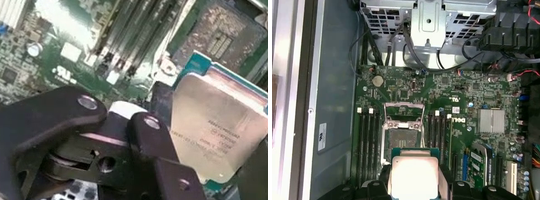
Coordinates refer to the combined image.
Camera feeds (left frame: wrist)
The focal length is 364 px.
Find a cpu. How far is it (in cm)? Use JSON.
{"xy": [222, 112], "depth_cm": 14.3}
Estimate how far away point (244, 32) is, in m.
0.271
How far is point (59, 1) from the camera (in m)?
0.264
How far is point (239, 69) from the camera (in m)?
0.287
